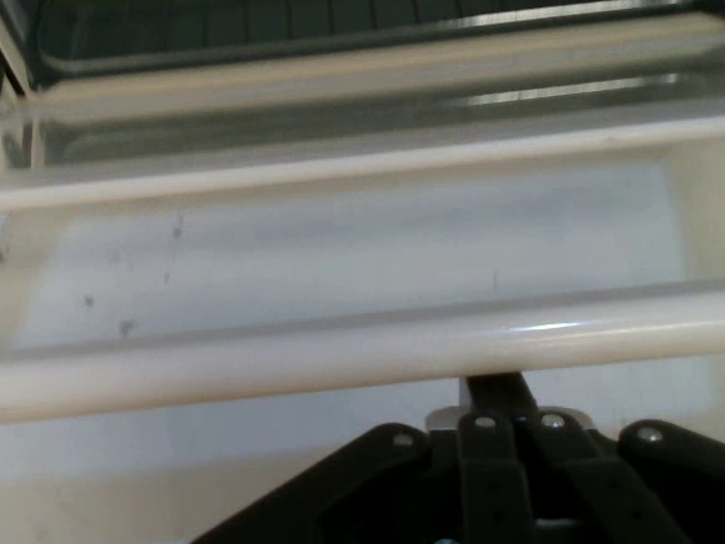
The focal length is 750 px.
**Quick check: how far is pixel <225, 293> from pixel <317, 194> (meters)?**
0.081 m

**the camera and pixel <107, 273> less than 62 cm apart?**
yes

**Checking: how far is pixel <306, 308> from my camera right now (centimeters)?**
39.4 cm

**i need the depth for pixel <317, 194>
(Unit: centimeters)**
43.6 cm

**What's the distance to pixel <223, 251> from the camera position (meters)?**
0.417 m

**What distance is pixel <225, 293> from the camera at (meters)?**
0.402 m

